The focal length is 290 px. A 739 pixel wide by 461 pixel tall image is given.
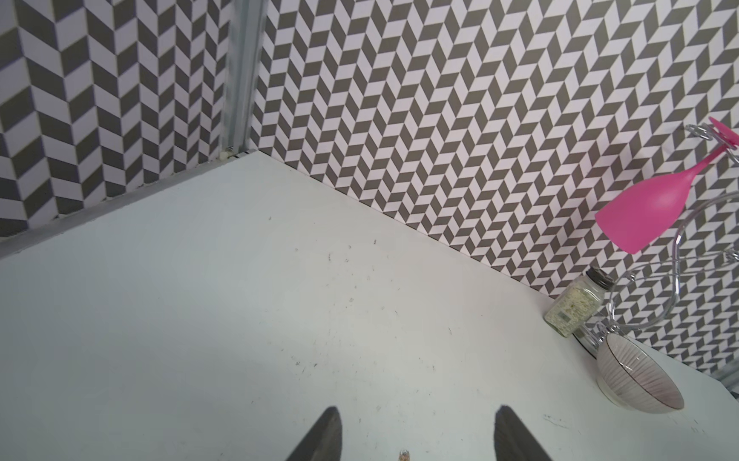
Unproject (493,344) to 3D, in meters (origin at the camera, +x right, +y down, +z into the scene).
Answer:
(0.172, 0.147, 0.360)

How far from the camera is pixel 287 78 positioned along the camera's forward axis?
20.38 inches

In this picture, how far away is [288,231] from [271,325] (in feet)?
0.484

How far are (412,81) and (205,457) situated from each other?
1.611 ft

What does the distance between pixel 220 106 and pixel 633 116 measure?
668mm

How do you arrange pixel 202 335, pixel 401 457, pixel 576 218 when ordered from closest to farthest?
pixel 401 457 < pixel 202 335 < pixel 576 218

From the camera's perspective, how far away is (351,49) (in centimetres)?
47.8

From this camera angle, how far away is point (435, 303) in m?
0.386

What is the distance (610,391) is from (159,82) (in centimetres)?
69.9

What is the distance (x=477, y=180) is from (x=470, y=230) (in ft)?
0.312

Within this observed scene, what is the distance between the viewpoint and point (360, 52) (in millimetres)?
476

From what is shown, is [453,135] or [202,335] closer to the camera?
[202,335]

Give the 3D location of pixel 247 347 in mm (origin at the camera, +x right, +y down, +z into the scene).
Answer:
(-99, 94, 250)

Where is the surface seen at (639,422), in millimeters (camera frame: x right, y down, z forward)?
(389, 257, 333)

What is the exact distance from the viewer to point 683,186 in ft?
1.084

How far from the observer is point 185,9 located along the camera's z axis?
402mm

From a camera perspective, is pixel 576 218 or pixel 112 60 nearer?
pixel 112 60

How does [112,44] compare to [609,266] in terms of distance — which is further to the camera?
[609,266]

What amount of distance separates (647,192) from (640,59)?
0.624 feet

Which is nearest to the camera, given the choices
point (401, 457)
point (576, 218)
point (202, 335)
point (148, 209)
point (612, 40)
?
point (401, 457)

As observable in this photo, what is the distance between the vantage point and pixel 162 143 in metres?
0.447

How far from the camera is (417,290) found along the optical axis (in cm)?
39.6

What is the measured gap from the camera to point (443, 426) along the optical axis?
243 millimetres
